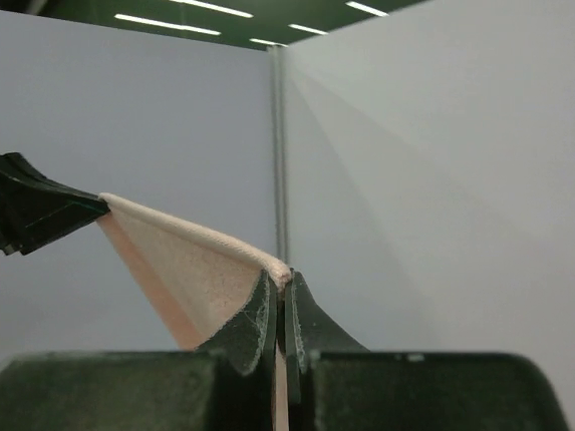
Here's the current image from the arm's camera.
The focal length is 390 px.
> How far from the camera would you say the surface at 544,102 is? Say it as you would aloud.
sixty-one centimetres
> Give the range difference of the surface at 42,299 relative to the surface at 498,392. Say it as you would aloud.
seventy-four centimetres
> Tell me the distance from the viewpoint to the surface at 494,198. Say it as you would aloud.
sixty-eight centimetres
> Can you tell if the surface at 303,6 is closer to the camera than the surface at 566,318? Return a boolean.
false
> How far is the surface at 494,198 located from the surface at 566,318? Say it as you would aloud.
twenty-two centimetres
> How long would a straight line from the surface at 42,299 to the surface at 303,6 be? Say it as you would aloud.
two hundred ninety-three centimetres
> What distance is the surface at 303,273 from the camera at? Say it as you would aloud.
one hundred ten centimetres
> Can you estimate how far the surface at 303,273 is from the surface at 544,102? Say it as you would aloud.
seventy centimetres
